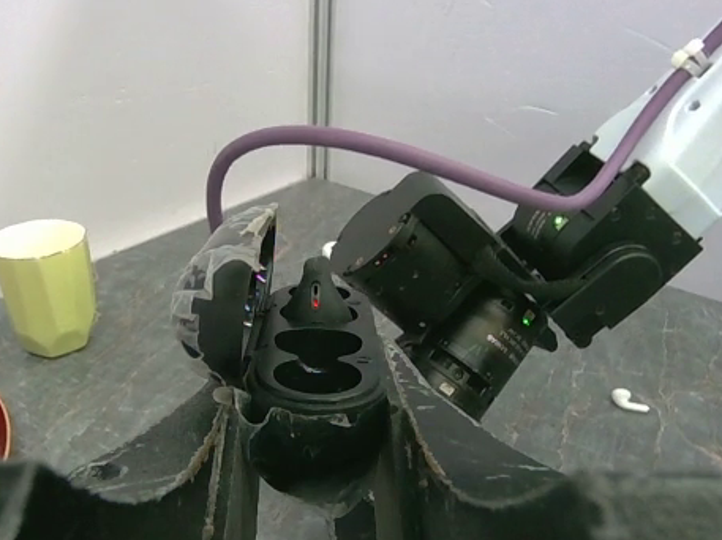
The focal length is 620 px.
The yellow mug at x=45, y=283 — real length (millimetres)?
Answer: 127 mm.
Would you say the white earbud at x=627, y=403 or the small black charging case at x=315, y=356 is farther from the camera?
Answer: The white earbud.
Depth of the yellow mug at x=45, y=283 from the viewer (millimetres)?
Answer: 529 mm.
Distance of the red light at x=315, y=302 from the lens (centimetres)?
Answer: 12.9 cm.
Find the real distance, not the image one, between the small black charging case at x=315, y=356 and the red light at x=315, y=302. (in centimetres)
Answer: 1.1 cm.
